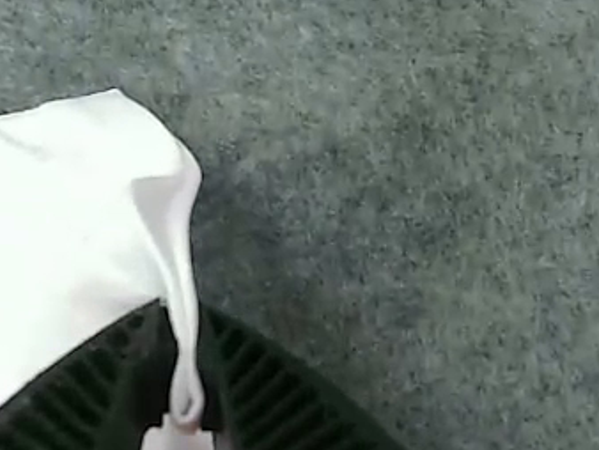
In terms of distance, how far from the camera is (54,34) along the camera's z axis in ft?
0.627

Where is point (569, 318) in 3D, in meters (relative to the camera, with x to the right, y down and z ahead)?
(0.065, 0.023, 0.203)

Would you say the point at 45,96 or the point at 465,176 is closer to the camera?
the point at 45,96

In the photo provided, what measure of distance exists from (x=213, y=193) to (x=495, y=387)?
0.080 metres

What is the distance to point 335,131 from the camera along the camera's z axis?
20.1 cm

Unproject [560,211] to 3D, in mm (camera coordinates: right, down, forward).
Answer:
(65, -3, 211)

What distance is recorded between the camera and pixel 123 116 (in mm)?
175

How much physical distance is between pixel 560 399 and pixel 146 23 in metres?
0.134

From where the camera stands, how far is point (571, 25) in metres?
0.228

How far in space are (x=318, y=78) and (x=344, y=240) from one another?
42 mm

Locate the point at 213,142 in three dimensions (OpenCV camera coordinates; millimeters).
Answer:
(-21, -20, 192)

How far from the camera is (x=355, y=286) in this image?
7.56 inches

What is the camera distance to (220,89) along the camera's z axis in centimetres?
19.7

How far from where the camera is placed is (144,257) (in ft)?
0.518

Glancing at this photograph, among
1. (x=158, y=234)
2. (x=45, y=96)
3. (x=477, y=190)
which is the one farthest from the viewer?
(x=477, y=190)

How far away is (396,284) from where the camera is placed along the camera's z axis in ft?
0.639

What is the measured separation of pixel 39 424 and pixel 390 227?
11.6cm

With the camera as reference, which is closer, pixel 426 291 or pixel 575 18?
pixel 426 291

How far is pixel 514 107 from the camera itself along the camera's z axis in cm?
21.6

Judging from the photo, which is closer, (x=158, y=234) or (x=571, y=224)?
(x=158, y=234)

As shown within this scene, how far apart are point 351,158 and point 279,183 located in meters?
0.020

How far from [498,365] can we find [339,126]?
0.069m

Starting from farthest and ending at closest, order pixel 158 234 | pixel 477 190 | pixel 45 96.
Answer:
pixel 477 190
pixel 45 96
pixel 158 234
